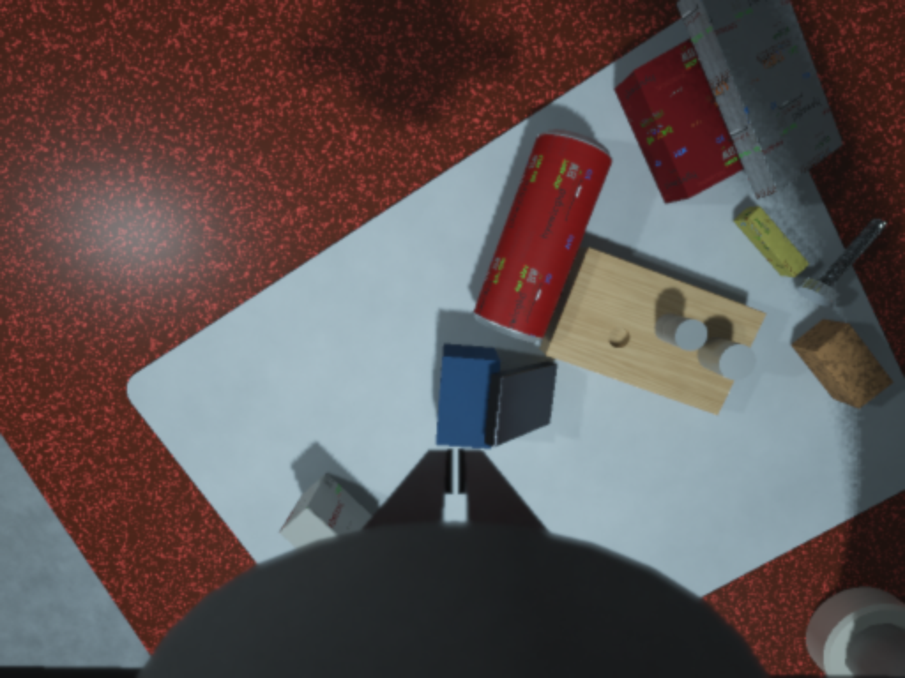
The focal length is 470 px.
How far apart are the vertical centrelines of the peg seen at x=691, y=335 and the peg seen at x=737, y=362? 40 mm
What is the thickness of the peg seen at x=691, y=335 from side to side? 21 mm
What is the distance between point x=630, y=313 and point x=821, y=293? 138 mm
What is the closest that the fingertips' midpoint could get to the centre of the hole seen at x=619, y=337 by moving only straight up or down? 122 mm
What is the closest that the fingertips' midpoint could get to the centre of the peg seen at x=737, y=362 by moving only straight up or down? 192 mm
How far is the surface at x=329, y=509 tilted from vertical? 0 deg
